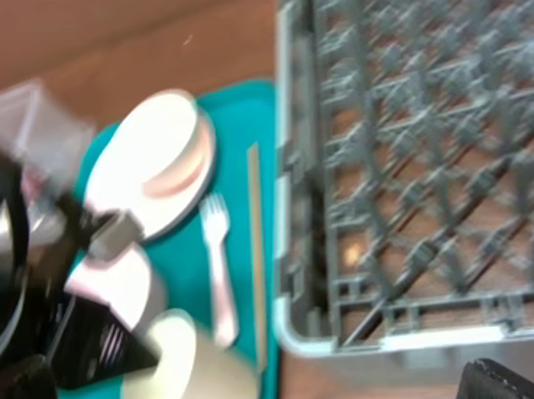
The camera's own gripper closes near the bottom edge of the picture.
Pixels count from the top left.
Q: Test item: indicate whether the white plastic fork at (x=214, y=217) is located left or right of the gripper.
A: Left
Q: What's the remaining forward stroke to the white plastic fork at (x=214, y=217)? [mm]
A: 376 mm
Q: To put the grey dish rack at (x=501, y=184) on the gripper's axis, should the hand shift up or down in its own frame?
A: Down
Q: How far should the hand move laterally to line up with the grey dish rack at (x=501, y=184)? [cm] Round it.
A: 19 cm right
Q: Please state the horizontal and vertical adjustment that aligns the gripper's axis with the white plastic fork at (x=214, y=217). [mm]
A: 48 mm left; 142 mm down
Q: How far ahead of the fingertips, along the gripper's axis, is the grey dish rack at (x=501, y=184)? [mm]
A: 280 mm
